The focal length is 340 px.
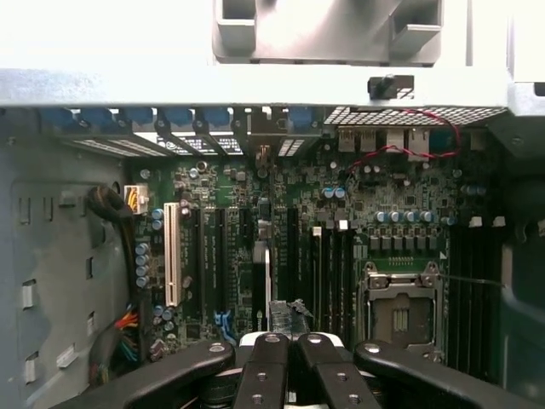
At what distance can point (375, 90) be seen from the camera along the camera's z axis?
0.139 metres

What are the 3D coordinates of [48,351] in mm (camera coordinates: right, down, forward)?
(-124, 80, 185)

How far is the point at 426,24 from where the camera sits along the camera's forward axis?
0.271 meters

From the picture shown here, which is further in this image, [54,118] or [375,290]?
[375,290]

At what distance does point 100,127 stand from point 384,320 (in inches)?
10.39

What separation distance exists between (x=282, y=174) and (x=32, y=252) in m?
0.184

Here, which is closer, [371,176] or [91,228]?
[91,228]

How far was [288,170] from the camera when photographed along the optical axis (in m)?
0.288

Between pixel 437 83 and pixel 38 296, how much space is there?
0.721ft

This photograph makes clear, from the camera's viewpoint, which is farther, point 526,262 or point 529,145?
point 526,262

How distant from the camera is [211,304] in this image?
0.953 ft

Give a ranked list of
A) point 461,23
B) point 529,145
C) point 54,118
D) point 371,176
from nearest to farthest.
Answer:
point 54,118, point 529,145, point 371,176, point 461,23

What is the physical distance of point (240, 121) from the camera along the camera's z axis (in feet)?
0.586

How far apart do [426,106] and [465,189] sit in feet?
0.601

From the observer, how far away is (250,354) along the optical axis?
10.1cm

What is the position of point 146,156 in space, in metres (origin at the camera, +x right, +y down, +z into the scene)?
(-0.102, -0.042, 0.271)

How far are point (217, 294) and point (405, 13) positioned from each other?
287mm

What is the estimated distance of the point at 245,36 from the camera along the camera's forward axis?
0.277 metres

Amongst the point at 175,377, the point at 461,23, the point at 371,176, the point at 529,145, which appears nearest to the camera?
the point at 175,377

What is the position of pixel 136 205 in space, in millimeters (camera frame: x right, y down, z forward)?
(-106, -2, 263)

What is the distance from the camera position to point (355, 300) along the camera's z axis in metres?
0.292

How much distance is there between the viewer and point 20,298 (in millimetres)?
163

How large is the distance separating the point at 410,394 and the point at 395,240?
20.9 centimetres
